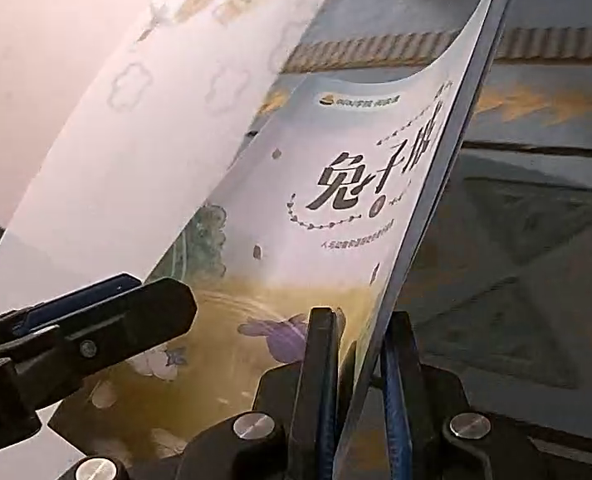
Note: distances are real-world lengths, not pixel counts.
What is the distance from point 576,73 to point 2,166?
4.660ft

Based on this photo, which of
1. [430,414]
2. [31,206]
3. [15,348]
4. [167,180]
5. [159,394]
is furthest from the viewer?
[31,206]

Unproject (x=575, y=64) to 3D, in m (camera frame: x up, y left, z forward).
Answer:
(0.093, -0.149, 0.235)

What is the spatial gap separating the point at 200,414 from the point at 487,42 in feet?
0.529

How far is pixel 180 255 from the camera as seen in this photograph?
0.224 meters

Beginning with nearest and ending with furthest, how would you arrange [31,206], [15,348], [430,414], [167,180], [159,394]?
[430,414]
[15,348]
[159,394]
[167,180]
[31,206]

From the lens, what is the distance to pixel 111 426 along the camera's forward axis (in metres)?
0.193

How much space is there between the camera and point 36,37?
1.261 m

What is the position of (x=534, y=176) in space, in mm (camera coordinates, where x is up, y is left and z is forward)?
(29, -113, 224)

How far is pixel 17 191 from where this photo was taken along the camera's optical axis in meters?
1.301

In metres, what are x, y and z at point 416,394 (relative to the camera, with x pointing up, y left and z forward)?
(-0.029, -0.021, 0.089)

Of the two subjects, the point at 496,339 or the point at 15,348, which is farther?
the point at 496,339

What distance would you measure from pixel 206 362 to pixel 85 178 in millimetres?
392

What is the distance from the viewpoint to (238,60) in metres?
0.437

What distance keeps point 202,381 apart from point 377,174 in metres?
0.102

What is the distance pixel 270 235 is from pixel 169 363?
0.067 meters

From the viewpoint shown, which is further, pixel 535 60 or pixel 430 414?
pixel 535 60

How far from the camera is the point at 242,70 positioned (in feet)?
1.398

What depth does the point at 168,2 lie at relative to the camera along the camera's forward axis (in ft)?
2.133

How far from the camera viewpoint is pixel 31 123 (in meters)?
1.299

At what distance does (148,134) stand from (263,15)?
0.159 metres

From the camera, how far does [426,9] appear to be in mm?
324

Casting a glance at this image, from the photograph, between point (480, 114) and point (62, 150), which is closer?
point (480, 114)
